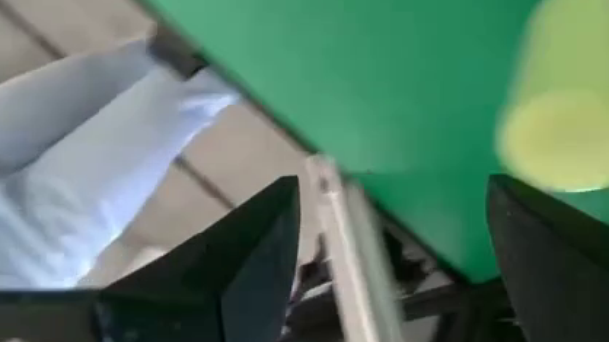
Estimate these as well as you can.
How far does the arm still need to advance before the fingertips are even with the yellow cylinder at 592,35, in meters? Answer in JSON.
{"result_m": 0.026}
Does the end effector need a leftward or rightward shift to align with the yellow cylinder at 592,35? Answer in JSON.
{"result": "right"}
